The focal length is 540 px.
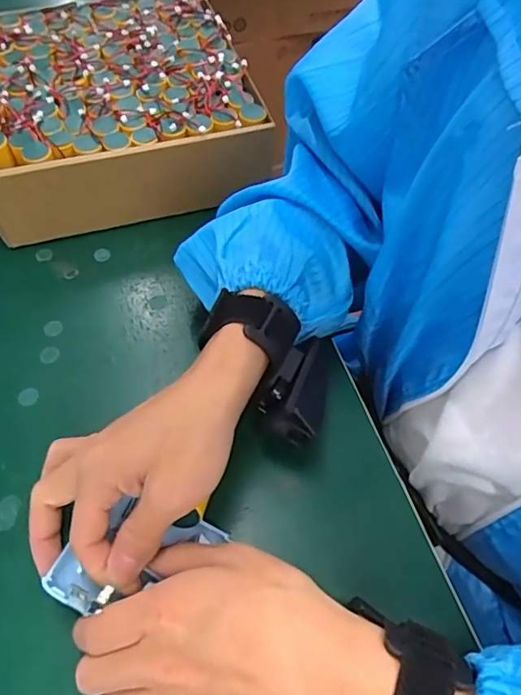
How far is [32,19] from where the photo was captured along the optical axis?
477 millimetres

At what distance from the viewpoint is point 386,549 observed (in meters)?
0.323

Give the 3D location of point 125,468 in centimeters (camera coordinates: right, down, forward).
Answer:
(-6.5, 5.8, 25.8)

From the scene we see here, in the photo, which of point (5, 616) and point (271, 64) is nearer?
point (5, 616)

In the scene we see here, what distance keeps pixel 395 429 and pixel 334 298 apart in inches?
4.02

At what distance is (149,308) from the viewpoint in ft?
1.325

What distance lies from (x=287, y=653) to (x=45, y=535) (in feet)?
0.487

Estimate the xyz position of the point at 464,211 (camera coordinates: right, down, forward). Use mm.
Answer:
(91, -61, 243)

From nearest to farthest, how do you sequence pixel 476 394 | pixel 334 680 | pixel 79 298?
pixel 334 680, pixel 476 394, pixel 79 298

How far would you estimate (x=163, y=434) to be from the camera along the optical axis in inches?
10.31

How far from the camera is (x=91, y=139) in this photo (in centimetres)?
39.6

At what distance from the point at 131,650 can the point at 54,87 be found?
0.408 m

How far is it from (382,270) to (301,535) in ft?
0.543

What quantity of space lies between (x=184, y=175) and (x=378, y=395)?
0.228m

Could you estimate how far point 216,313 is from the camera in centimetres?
30.3

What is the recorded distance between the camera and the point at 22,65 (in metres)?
0.436

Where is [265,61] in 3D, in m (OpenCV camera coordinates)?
(0.011, -0.706, 1.305)

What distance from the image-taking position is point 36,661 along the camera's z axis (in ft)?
0.942

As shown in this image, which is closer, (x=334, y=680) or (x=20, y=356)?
(x=334, y=680)

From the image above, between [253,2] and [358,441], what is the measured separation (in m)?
1.147

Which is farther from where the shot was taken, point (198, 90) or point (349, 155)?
point (198, 90)

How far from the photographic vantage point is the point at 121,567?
10.71 inches

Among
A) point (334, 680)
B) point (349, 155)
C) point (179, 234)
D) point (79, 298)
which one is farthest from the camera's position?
point (179, 234)
